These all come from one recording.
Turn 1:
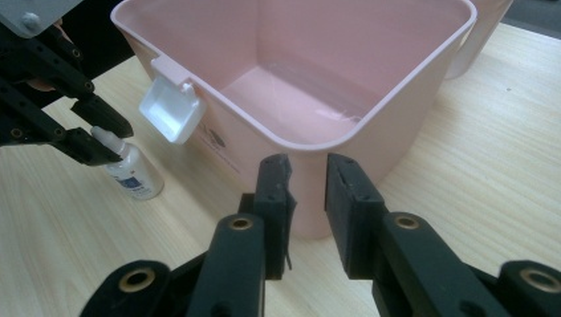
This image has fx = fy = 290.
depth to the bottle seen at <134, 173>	23.7 cm
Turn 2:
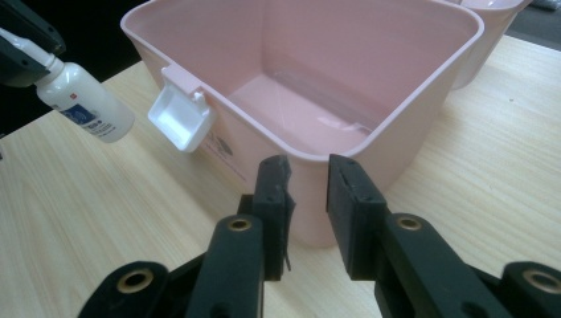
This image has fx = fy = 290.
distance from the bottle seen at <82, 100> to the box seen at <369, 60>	22.8 cm
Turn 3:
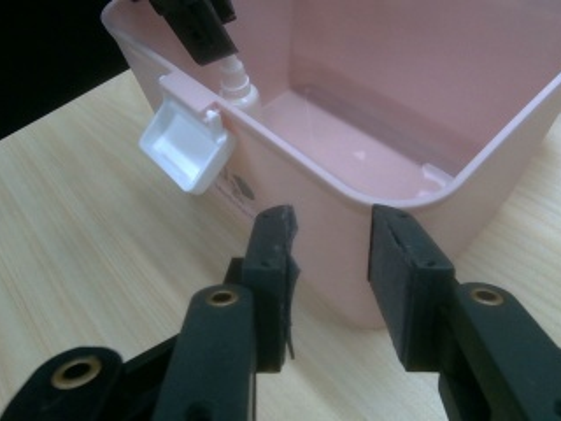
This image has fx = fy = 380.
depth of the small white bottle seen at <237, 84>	26.3 cm
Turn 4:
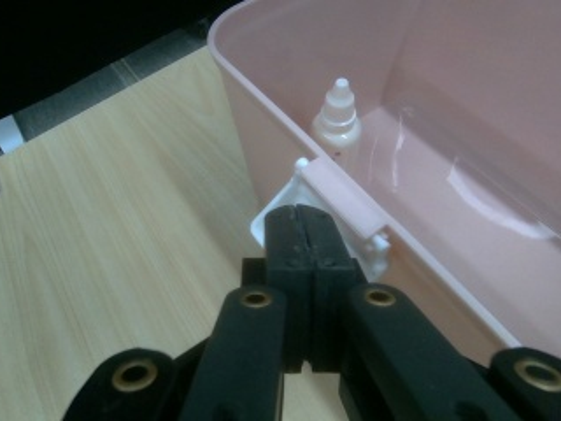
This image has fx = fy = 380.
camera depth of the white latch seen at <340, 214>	11.7 cm
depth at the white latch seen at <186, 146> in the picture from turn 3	17.3 cm
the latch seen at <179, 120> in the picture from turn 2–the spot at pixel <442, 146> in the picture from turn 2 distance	23.7 cm
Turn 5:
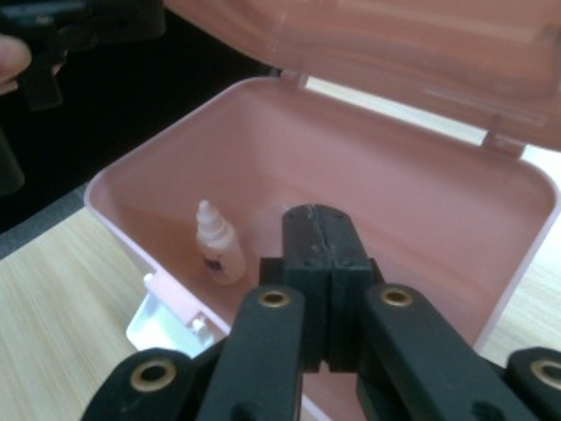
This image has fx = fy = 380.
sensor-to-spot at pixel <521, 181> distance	18.5 cm
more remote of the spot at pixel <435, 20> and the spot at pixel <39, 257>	the spot at pixel <39, 257>
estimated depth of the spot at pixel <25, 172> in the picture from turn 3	33.9 cm
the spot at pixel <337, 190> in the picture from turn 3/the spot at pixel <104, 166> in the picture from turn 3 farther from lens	the spot at pixel <104, 166> in the picture from turn 3
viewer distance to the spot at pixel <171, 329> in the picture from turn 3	23.6 cm
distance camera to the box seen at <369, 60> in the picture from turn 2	26.1 cm
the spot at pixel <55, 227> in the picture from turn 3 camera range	29.8 cm
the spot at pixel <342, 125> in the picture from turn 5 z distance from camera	25.8 cm
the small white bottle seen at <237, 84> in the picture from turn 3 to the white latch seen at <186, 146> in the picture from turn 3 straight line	10.8 cm
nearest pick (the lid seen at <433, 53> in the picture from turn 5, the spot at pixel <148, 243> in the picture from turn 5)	the lid seen at <433, 53> in the picture from turn 5
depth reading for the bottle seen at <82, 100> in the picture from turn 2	18.1 cm
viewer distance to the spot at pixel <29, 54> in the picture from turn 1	17.5 cm
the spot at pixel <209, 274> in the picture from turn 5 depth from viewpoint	32.0 cm
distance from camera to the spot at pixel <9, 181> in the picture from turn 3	33.5 cm
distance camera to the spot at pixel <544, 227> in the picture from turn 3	23.9 cm
